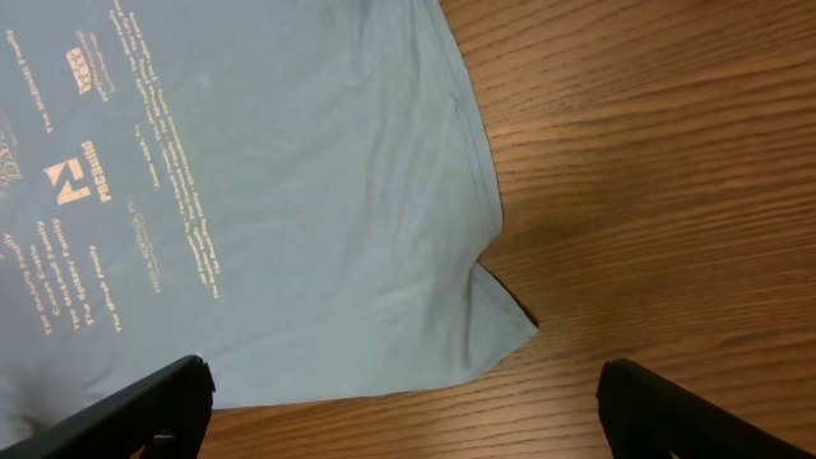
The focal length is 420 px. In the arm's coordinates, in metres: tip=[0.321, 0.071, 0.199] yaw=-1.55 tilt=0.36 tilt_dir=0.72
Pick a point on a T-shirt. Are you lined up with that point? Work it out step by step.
T-shirt: at (250, 209)
Where the gripper would land: (475, 232)
Error right in the image ≈ -0.184 m
Error up in the image ≈ 0.010 m
Image right, in the arm's axes = (cos(yaw), sin(yaw)) = (cos(-1.55), sin(-1.55)) = (0.021, -1.000)
Image up, in the arm's axes = (-sin(yaw), cos(yaw)) = (1.000, 0.021)
Move = error right * image right + error up * image up = -0.184 * (0.021, -1.000) + 0.010 * (1.000, 0.021) = (0.006, 0.184) m
Goal = tip + move = (0.321, 0.071) + (0.006, 0.184) = (0.327, 0.255) m
Distance to move = sqrt(0.006^2 + 0.184^2) = 0.184 m
Lined up (within 0.02 m)? 0.184 >= 0.02, so no
